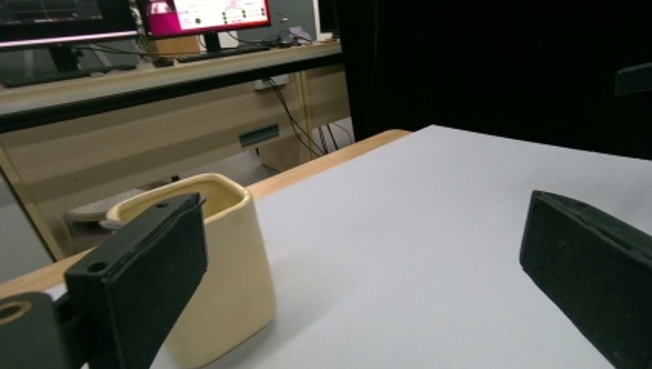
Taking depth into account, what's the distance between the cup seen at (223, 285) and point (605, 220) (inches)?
~7.9 inches
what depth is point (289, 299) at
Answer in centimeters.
Maybe 28.4 centimeters.
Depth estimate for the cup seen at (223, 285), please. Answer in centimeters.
Its depth is about 21.7 centimeters.
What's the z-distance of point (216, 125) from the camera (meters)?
It's roughly 1.459 meters from the lens.
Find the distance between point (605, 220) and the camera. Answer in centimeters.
Maybe 7.1 centimeters.
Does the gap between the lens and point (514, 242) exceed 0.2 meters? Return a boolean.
True
